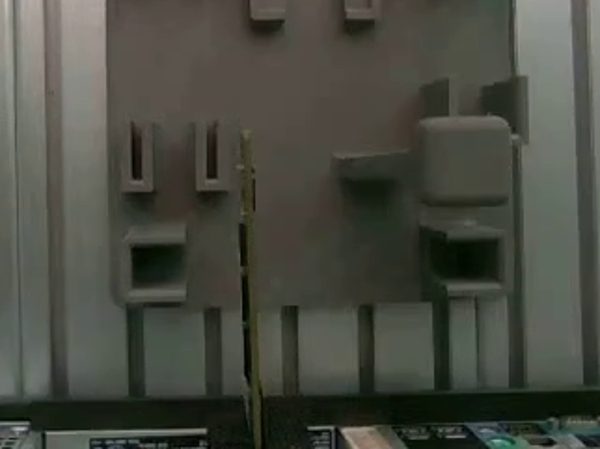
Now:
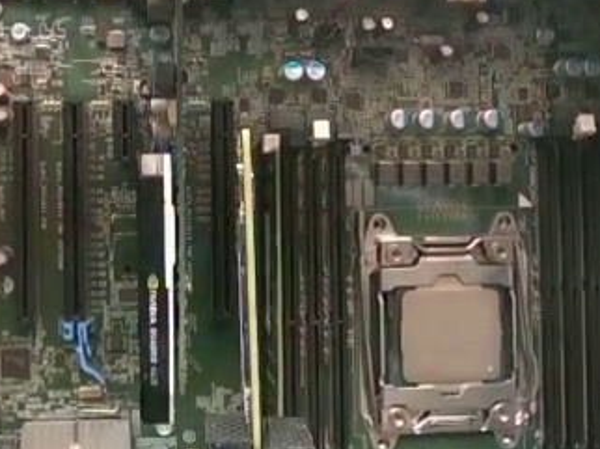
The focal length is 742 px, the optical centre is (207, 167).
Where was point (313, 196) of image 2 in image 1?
out of view
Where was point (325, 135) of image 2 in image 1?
out of view
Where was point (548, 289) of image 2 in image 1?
out of view
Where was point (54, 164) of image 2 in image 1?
out of view
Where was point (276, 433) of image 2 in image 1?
on the gripper
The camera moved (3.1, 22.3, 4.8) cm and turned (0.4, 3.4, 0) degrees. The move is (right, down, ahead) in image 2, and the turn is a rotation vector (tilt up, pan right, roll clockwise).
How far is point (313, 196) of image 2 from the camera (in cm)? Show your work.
Same point in image 1: out of view, so can't triangulate
Estimated depth ≈ 31.4 cm
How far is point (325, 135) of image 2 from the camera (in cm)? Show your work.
Same point in image 1: out of view, so can't triangulate
Estimated depth ≈ 29.9 cm
